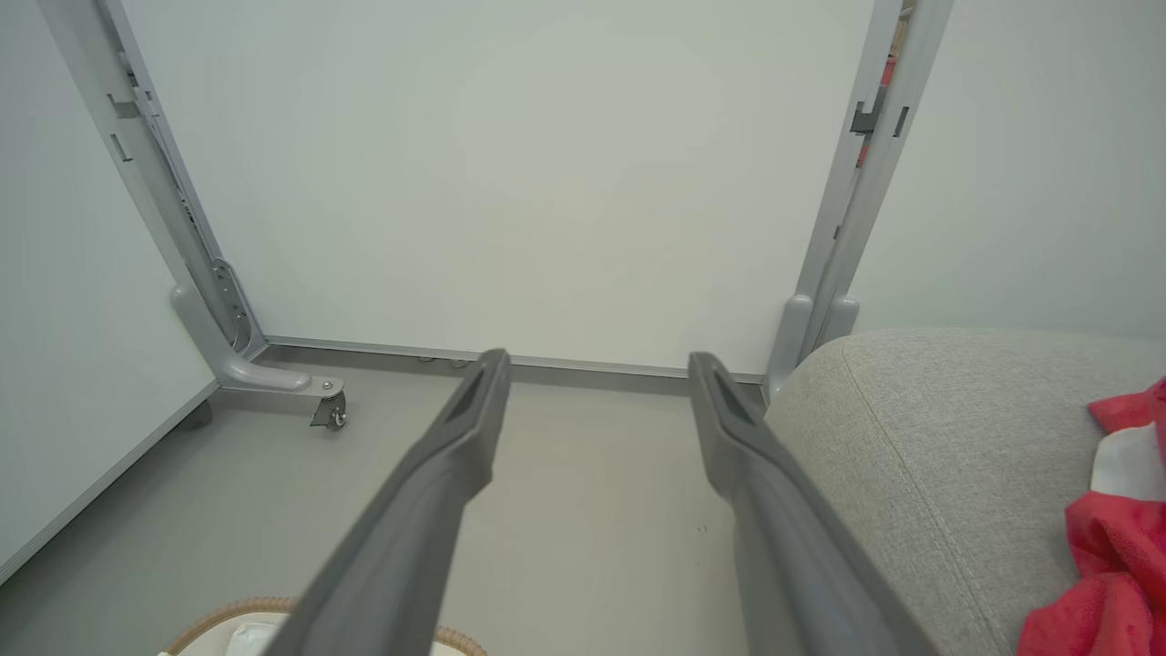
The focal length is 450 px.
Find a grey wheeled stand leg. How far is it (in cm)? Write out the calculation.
Location: (244, 376)
Edge pixels: (180, 319), (344, 423)
Size in the image = sqrt((344 - 180)^2 + (423 - 319)^2) = 194 px
True size: about 28.7 cm
Depth = focal length * true size / size in the image = 450 * 28.7 / 194 = 66.6 cm
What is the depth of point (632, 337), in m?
0.749
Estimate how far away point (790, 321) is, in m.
0.681
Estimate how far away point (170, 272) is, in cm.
64.1
